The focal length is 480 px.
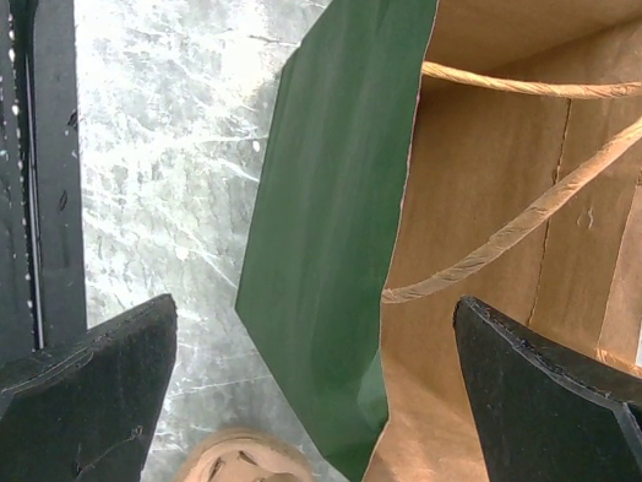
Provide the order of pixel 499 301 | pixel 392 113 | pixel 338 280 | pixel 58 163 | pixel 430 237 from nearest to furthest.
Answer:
1. pixel 392 113
2. pixel 338 280
3. pixel 499 301
4. pixel 430 237
5. pixel 58 163

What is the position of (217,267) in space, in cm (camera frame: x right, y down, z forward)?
(-8.6, 2.3, 40.5)

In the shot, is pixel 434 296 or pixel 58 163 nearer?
pixel 434 296

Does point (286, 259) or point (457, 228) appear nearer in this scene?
point (286, 259)

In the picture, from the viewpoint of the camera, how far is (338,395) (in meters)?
0.18

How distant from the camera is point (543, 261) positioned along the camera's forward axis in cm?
23.4

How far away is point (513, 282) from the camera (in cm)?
25.1

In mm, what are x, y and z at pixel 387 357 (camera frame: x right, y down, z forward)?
(50, 87, 358)

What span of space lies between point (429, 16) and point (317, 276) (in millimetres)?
114

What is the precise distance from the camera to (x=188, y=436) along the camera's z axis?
1.356 feet

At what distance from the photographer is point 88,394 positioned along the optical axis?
0.317 ft

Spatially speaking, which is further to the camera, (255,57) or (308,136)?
(255,57)

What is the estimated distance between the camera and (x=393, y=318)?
0.37m

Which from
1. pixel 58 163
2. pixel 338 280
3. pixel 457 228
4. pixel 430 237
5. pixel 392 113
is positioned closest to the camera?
pixel 392 113

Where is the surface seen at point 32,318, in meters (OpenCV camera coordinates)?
(-0.220, 0.059, 0.369)

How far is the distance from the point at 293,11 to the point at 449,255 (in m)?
0.24

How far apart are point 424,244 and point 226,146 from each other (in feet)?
0.59

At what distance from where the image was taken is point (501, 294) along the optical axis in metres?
0.26

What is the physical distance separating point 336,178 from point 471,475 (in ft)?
0.46

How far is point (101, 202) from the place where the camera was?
14.73 inches

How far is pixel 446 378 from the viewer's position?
0.967 feet

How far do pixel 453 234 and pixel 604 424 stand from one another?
0.825ft

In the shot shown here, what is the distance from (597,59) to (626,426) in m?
0.21
